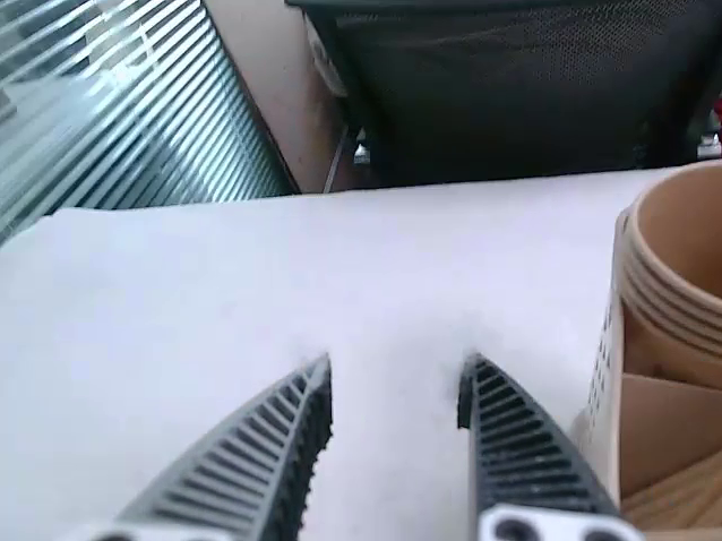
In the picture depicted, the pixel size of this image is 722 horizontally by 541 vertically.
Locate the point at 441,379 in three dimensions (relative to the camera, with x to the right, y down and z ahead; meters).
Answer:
(0.050, 0.068, 0.322)

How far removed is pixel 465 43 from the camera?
529 mm

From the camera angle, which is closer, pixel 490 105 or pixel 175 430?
pixel 175 430

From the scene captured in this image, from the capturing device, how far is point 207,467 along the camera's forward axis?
0.286ft

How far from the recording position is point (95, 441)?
13.24 inches

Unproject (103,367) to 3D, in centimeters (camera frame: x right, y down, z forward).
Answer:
(-18.3, 6.9, 36.5)

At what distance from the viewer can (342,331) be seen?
35.4 cm

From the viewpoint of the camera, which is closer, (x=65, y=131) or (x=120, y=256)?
(x=120, y=256)

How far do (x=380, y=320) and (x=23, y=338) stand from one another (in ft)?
0.928

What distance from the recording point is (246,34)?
0.919 metres

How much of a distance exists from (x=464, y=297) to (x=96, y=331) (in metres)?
0.273

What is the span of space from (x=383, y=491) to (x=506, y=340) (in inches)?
4.77

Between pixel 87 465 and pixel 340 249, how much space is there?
0.224 metres

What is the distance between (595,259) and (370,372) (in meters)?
0.175

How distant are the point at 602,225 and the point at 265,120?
0.819 meters

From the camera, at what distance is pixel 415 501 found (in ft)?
0.915

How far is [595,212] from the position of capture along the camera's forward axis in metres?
0.390

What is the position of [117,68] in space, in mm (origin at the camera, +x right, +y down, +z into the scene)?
(-343, -284, 716)

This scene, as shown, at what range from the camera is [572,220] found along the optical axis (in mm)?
387

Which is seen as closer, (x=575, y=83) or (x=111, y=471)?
(x=111, y=471)

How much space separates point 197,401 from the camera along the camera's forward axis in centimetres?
33.7
